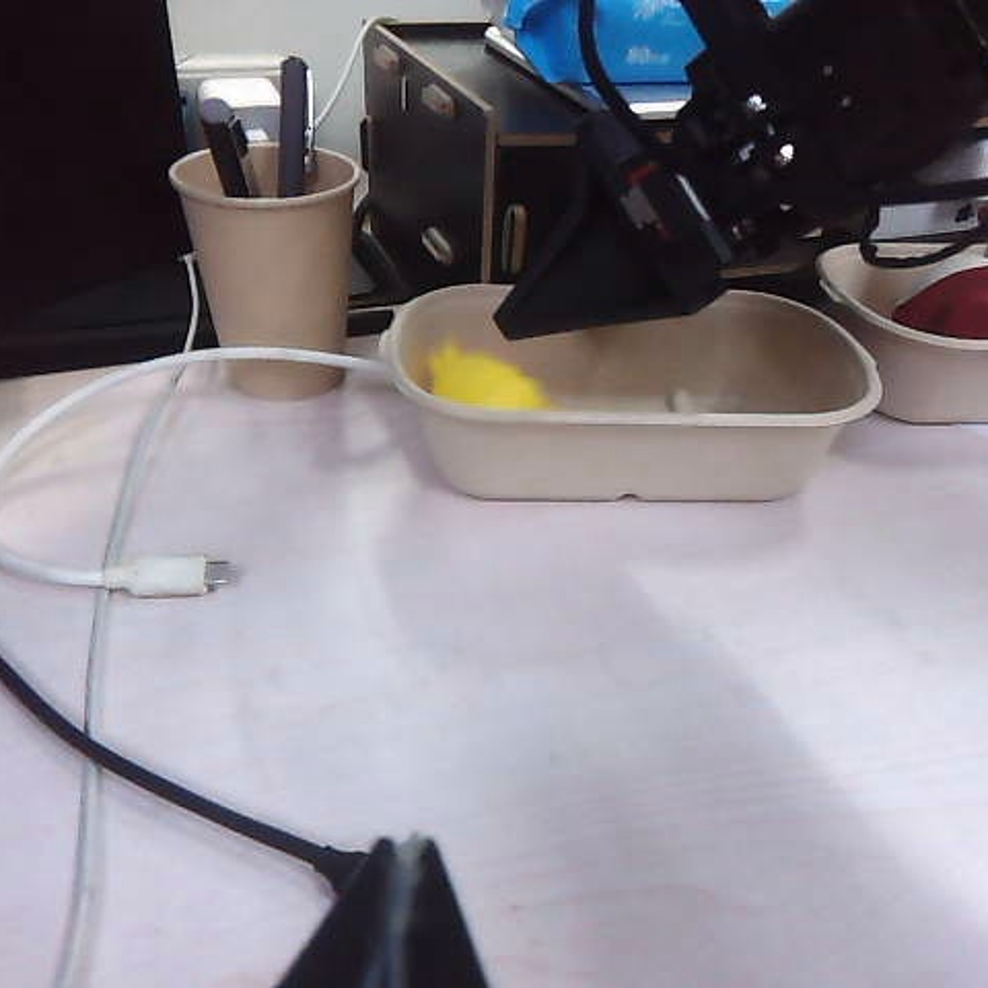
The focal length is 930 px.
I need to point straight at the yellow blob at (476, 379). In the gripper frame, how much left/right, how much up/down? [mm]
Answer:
left 4 millimeters, down 67 millimeters
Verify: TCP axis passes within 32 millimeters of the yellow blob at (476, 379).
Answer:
no
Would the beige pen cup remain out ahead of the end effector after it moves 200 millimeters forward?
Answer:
yes
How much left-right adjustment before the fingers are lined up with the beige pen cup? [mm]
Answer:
left 83 millimeters
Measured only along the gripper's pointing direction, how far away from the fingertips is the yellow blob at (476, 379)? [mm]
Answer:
300 millimeters
